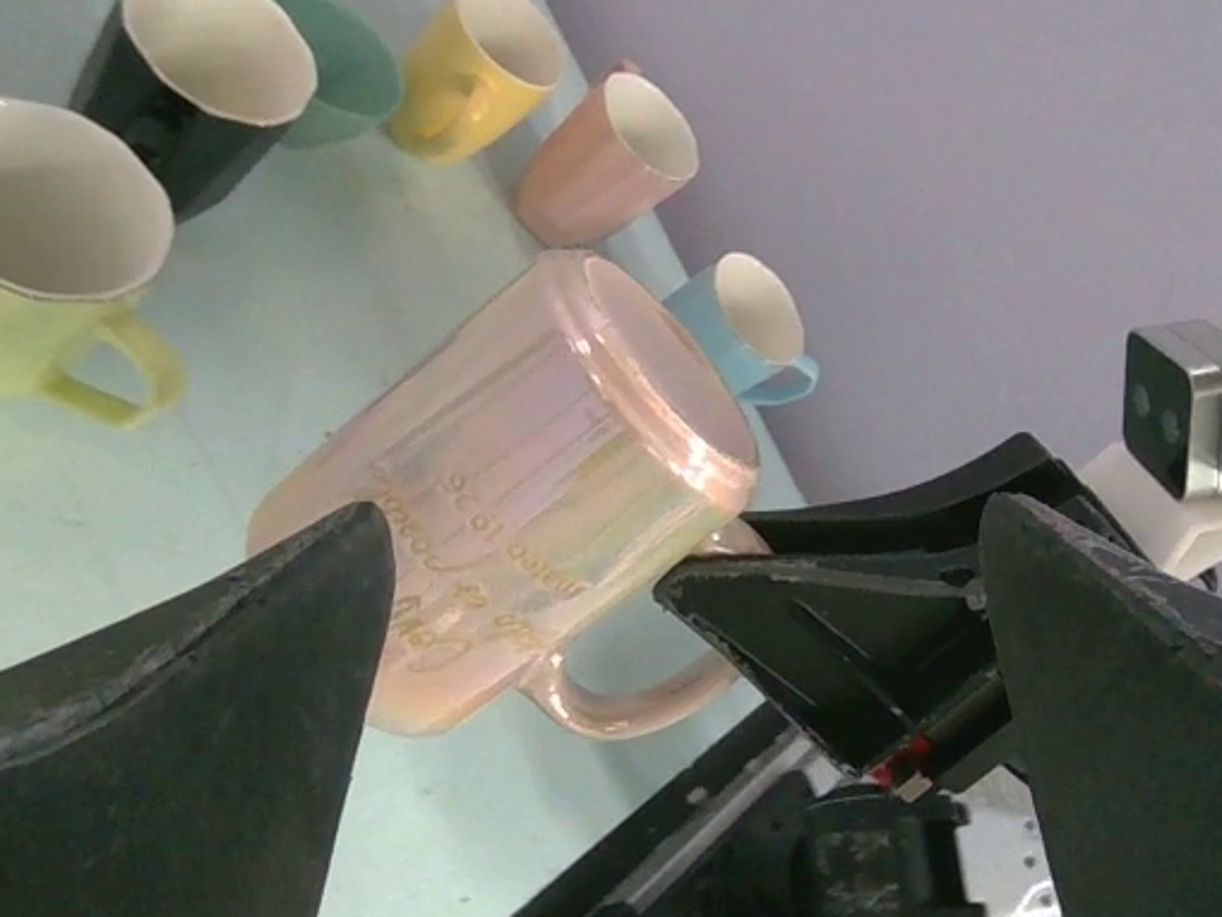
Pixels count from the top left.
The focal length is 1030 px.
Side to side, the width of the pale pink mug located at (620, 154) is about 7.6 cm.
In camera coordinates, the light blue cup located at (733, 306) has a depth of 67.5 cm.
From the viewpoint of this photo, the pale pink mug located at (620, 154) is 63.8 cm away.
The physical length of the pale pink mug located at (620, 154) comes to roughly 12.7 cm.
